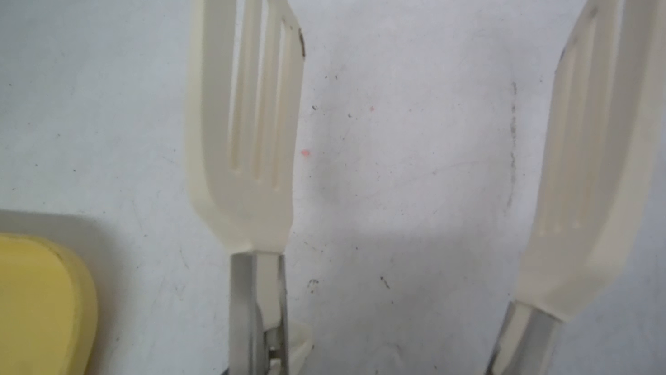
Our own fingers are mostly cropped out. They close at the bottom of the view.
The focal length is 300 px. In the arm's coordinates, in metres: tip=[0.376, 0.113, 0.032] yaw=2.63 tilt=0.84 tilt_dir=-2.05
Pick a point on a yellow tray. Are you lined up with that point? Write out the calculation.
Yellow tray: pixel (24, 289)
Where the gripper would land if it went straight down: (378, 365)
Gap right in the image: about -0.141 m
Gap up in the image: about 0.023 m
Image right, in the arm's axes = (cos(yaw), sin(yaw)) = (cos(2.63), sin(2.63)) = (-0.872, 0.490)
Image up, in the arm's axes = (-sin(yaw), cos(yaw)) = (-0.490, -0.872)
Move = gap right * image right + gap up * image up = -0.141 * (-0.872, 0.490) + 0.023 * (-0.490, -0.872) = (0.112, -0.089) m
Target = tip + move = (0.376, 0.113) + (0.112, -0.089) = (0.488, 0.024) m
Distance to move = sqrt(0.112^2 + (-0.089)^2) = 0.143 m
Lined up (within 0.02 m)? 0.143 >= 0.02, so no
